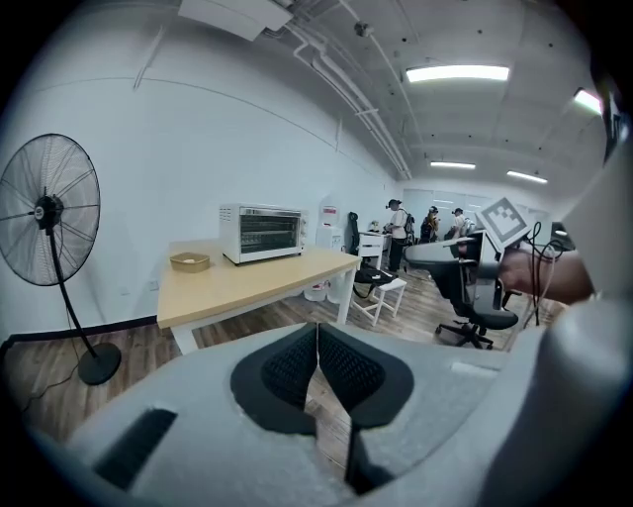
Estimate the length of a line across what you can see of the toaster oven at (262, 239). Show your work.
Actual span ~ 24.8 cm
Edges: (262, 205), (262, 259)
Apparent span = 259 - 205 = 54 px
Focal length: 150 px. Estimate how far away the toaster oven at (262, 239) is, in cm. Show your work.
Distance from the camera = focal length * actual span / apparent span = 150 * 24.8 / 54 = 68.9 cm
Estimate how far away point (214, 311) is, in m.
0.34
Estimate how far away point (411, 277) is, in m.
2.83
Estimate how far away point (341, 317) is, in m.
1.07
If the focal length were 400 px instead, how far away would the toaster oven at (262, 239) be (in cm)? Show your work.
Distance from the camera = focal length * actual span / apparent span = 400 * 24.8 / 54 = 183.7 cm
